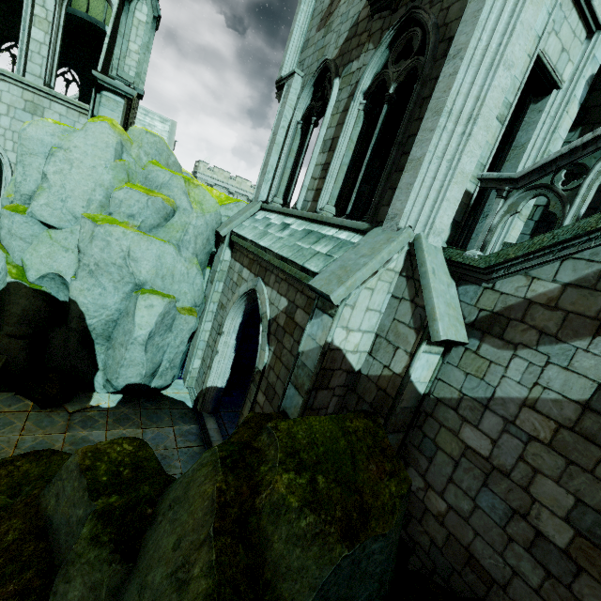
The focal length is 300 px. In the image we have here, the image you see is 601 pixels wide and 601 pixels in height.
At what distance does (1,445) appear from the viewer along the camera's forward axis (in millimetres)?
7215

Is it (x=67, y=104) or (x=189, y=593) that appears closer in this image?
(x=189, y=593)

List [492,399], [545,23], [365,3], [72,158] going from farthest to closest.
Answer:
1. [72,158]
2. [365,3]
3. [545,23]
4. [492,399]

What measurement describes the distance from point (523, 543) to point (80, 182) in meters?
12.7

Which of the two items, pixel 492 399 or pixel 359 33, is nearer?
pixel 492 399

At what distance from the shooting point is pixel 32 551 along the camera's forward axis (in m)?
3.79

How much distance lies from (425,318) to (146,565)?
461cm

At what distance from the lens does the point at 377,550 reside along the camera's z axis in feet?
11.1

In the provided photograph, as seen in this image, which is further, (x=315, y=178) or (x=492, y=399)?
(x=315, y=178)

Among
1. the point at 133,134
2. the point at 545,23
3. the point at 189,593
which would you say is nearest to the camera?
the point at 189,593

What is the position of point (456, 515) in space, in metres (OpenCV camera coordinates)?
(2.36, 3.24, 4.54)

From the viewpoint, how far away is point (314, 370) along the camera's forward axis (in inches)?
203

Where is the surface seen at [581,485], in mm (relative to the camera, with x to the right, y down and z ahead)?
(3274, 2148, 3498)

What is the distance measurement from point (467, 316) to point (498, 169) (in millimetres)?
3997

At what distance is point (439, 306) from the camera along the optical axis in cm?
462

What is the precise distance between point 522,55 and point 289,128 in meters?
6.60

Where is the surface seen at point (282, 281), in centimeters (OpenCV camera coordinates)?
(-45, -47, 735)

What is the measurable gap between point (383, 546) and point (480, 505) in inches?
74.2

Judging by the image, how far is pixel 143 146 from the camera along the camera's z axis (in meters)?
9.87

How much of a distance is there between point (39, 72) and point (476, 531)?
63.7 ft

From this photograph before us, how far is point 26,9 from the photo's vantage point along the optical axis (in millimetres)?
11180

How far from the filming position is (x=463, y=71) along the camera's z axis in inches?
183

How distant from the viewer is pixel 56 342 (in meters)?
9.57
